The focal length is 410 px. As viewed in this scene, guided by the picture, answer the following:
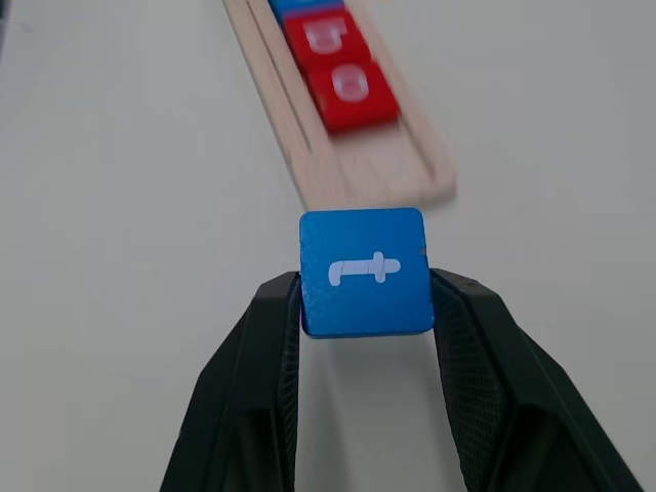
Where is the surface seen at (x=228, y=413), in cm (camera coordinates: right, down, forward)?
(-1.4, 2.5, 5.9)

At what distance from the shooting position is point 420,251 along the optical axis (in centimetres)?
9.6

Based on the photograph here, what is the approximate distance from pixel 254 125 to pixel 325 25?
54mm

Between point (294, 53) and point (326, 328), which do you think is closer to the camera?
point (326, 328)

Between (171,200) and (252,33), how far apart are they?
83mm

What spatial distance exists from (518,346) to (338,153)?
105 millimetres

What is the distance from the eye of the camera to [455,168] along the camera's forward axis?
0.153 metres

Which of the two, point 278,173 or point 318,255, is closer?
point 318,255

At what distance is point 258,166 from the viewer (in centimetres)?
15.2

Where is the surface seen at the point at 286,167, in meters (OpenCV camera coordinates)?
(-0.014, -0.029, 0.153)

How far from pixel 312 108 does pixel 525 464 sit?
13.5 centimetres

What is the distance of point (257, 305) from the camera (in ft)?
0.254

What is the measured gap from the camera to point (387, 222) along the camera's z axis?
0.098m

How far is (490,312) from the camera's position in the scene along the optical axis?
0.073 m

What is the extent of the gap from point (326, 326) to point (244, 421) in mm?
34

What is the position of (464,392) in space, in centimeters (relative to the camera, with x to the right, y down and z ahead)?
(2.6, 2.7, 7.4)

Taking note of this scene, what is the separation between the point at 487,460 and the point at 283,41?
0.165 metres

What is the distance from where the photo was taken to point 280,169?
152 mm

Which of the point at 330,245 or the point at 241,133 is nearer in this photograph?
the point at 330,245

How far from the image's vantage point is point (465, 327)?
0.242 feet

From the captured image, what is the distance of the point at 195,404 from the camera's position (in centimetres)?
6.2
